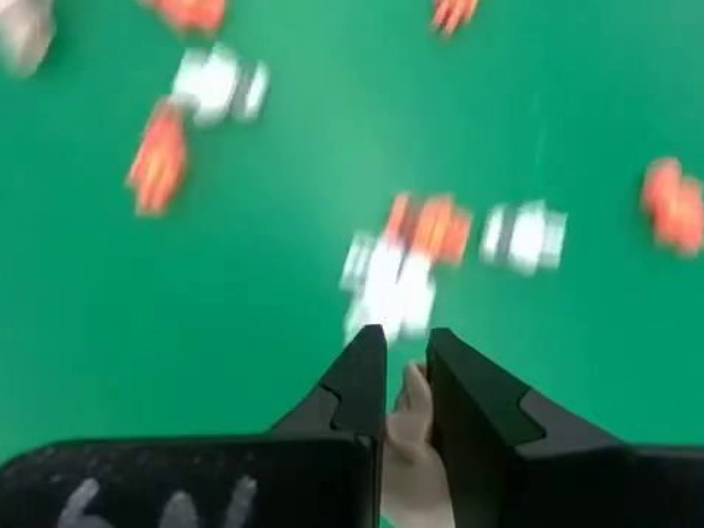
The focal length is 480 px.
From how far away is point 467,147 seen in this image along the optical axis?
231 millimetres

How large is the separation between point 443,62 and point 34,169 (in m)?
0.195

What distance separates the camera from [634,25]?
24.2 cm

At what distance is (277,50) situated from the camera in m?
0.230

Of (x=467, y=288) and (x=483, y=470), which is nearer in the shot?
(x=483, y=470)

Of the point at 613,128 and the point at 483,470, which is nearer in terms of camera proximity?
the point at 483,470

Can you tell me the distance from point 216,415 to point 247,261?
69 millimetres

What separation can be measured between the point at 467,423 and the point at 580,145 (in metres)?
0.202

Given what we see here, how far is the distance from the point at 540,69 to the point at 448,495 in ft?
0.718

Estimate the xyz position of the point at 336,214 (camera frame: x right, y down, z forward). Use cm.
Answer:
(-0.7, -2.3, 22.4)

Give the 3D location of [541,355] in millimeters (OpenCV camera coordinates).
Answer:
(90, 43, 220)

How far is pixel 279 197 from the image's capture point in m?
0.224

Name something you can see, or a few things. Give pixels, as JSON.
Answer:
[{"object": "cream-beige figurine", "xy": [409, 399]}]

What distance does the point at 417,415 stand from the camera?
0.315 ft

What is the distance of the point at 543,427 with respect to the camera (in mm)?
61

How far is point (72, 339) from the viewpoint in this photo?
0.678 ft

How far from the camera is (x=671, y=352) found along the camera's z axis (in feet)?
0.730
